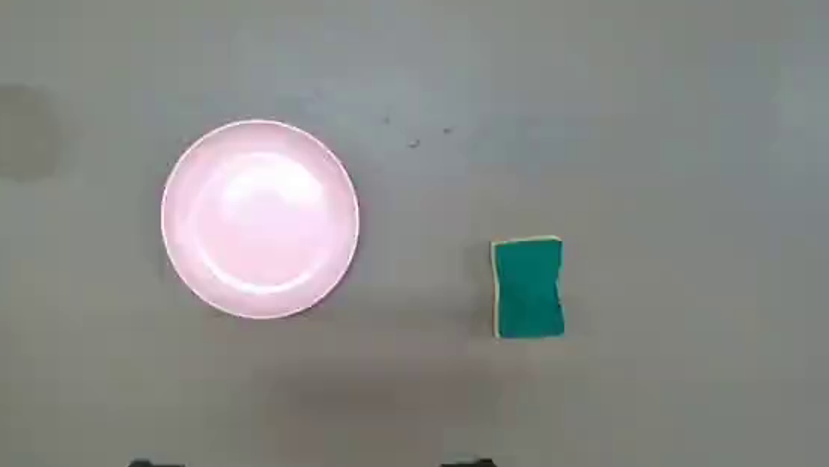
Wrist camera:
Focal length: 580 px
Q: Can you tell whether the sponge at x=525, y=264 is broader than 91 mm? Reply YES or NO.
A: NO.
Q: Determine the length of the sponge at x=525, y=264. In millimetres, please. Roughly is fine.
A: 103
Q: How far is the sponge at x=525, y=264 from where the picture was taken? In millimetres, please. Roughly is fine.
A: 594
